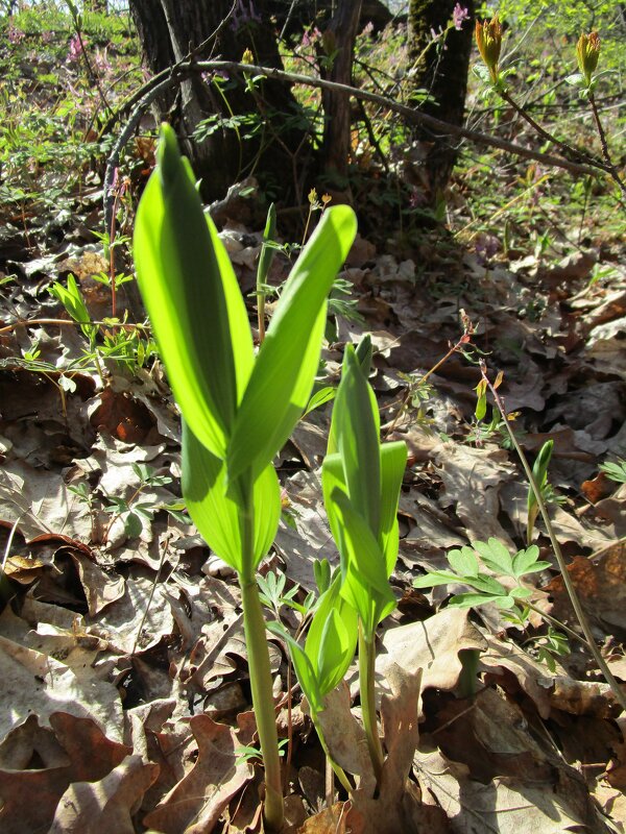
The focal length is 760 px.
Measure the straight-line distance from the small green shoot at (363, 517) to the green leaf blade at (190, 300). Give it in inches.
Roughly 4.2 in.
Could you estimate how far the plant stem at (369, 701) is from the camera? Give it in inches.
Roughly 13.2 in.
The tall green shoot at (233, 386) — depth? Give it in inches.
Roughly 9.8 in.
